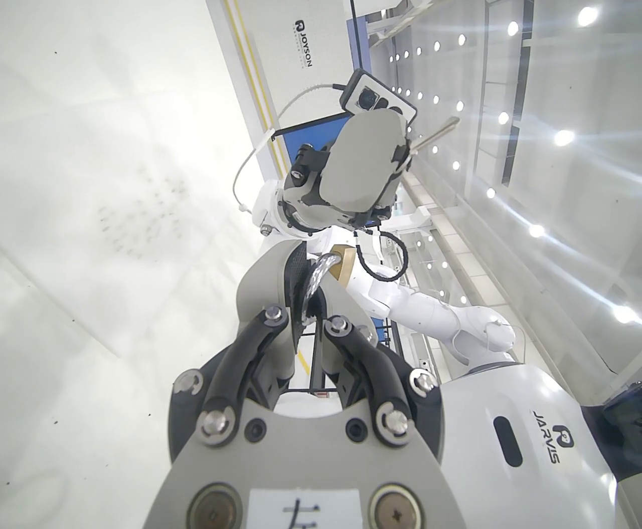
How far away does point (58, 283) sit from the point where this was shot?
roughly 17.4 cm
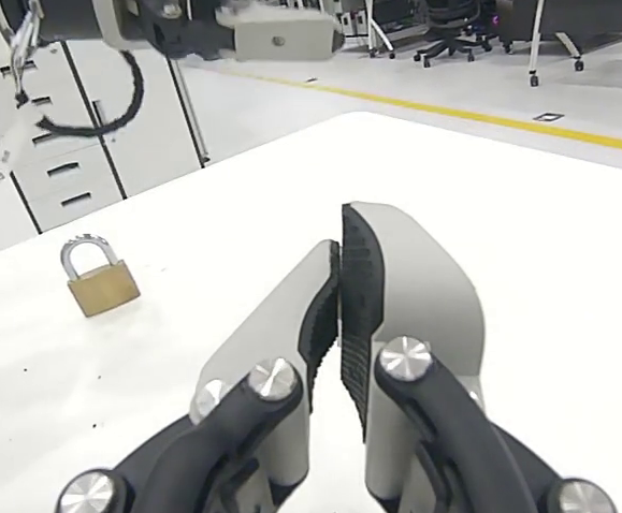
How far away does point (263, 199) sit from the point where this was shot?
roughly 52.7 cm
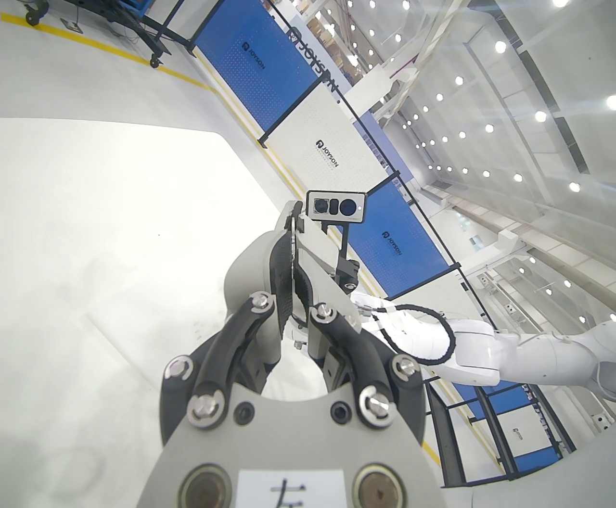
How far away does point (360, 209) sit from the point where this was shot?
roughly 24.9 cm
